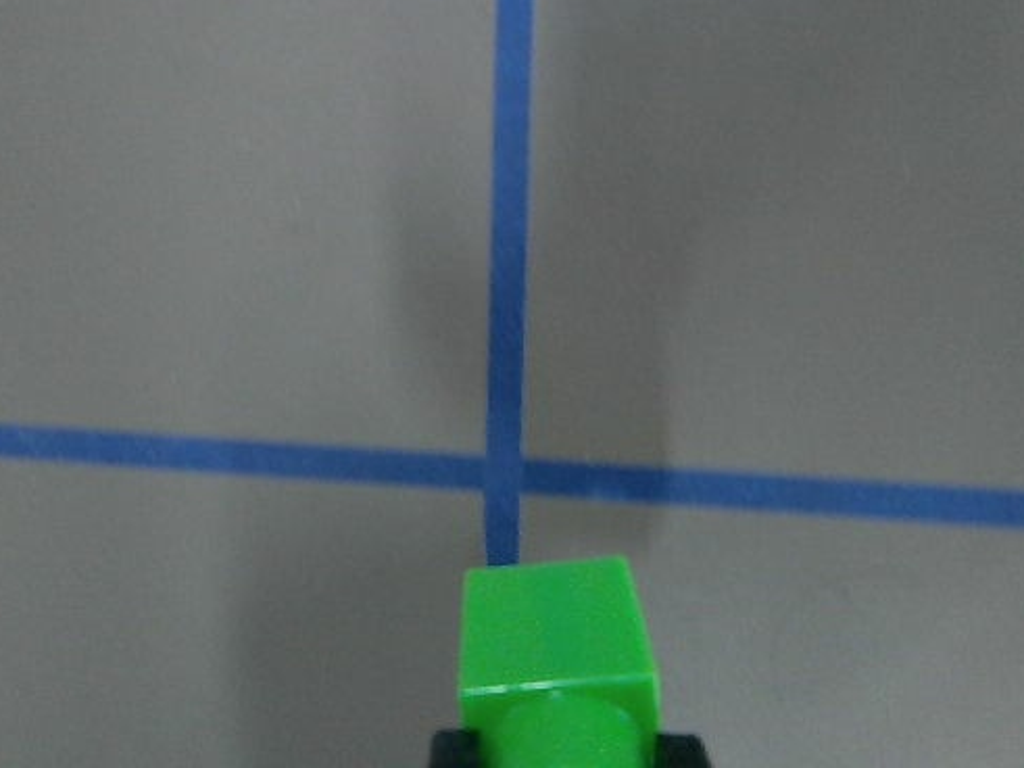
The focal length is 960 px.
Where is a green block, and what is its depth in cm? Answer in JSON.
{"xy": [557, 673], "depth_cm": 15.4}
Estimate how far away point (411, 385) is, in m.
0.273
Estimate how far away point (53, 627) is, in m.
0.291
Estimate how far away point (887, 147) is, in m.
0.253
